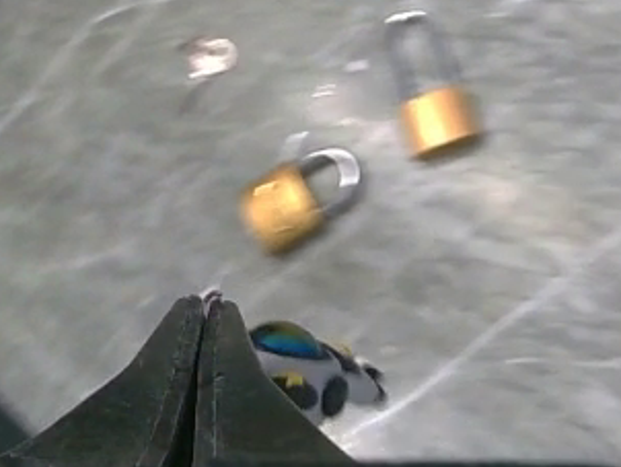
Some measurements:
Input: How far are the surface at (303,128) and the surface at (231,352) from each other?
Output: approximately 297 mm
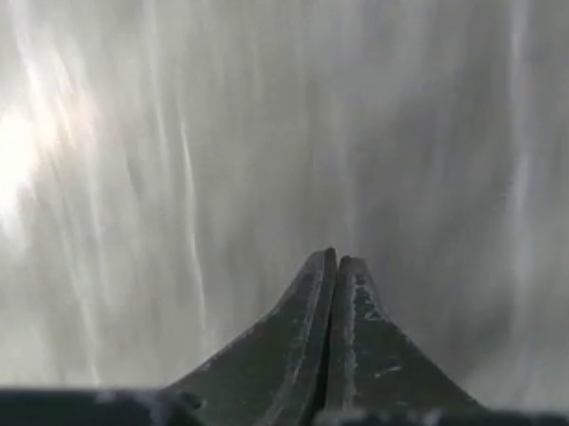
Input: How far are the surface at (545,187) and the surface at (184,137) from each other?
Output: approximately 83 mm
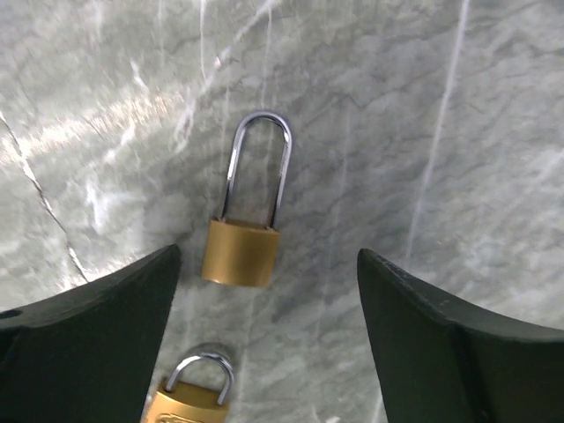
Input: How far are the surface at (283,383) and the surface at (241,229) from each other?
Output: approximately 94 mm
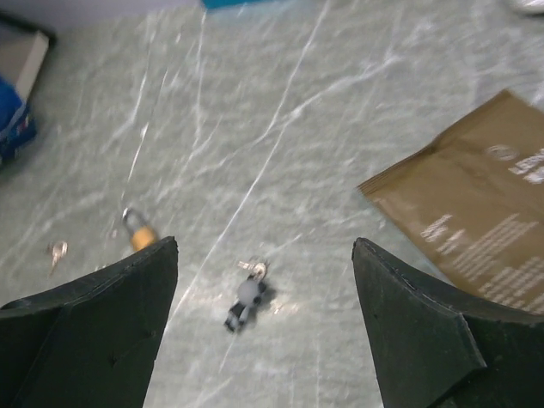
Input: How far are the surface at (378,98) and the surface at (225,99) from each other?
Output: approximately 212 mm
